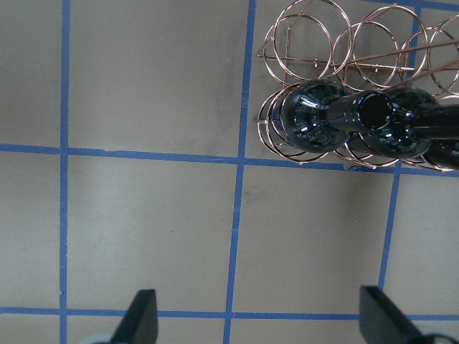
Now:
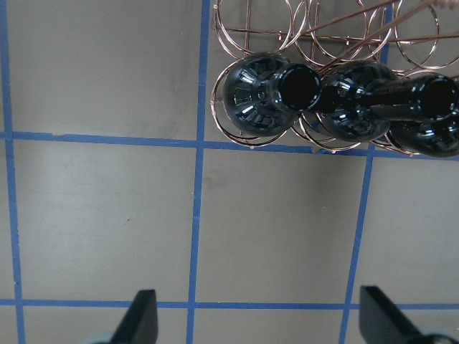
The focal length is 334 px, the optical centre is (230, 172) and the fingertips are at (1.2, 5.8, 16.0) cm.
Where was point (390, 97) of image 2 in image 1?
[446, 119]
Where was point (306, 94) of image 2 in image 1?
[382, 116]
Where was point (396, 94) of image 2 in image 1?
[452, 117]
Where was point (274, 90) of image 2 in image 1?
[353, 113]
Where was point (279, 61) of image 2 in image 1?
[332, 87]
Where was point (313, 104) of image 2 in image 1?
[386, 124]
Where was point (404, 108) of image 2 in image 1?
[455, 129]
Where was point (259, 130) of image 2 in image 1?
[313, 146]
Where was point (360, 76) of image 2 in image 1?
[404, 101]
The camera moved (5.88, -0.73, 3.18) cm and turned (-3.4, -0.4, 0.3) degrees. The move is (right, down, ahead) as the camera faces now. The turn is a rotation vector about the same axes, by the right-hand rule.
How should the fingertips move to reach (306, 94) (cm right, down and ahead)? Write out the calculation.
Same point in image 1: (382, 116)
Lens distortion: small
Corrected for the turn = (382, 116) rotated by (3.4, 0.4, -0.3) degrees = (386, 94)
Shift in x = 386 - 306 = 80 px
Pixels from centre = 386 - 230 = 156 px
Depth = (focal length · move right - pixels from centre · move ahead) / shift = (334 · 5.88 - 156 · 3.18) / 80 = (1963.92 - 496.08) / 80 = 1467.84 / 80 = 18.3 cm
Right of the camera = (x - centre x) · depth / focal length = (306 - 230) · 18.3 / 334 = 4.2 cm
Down from the camera = (y - centre y) · depth / focal length = (94 - 172) · 18.3 / 334 = -4.3 cm
From the fingertips = (right, down, depth) - fingertips = (4.2, -4.3, 18.3) - (1.2, 5.8, 16.0) = (3.0, -10.1, 2.3) cm
Would the fingertips close on that exact spot? no
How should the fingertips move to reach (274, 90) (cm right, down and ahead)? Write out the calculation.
Same point in image 1: (353, 113)
Lens distortion: small
Corrected for the turn = (353, 113) rotated by (3.4, 0.4, -0.3) degrees = (357, 91)
Shift in x = 357 - 274 = 83 px
Pixels from centre = 357 - 230 = 127 px
Depth = (focal length · move right - pixels from centre · move ahead) / shift = (334 · 5.88 - 127 · 3.18) / 83 = (1963.92 - 403.86) / 83 = 1560.06 / 83 = 18.8 cm
Right of the camera = (x - centre x) · depth / focal length = (274 - 230) · 18.8 / 334 = 2.5 cm
Down from the camera = (y - centre y) · depth / focal length = (90 - 172) · 18.8 / 334 = -4.6 cm
From the fingertips = (right, down, depth) - fingertips = (2.5, -4.6, 18.8) - (1.2, 5.8, 16.0) = (1.3, -10.4, 2.8) cm
Would the fingertips close on that exact spot? no
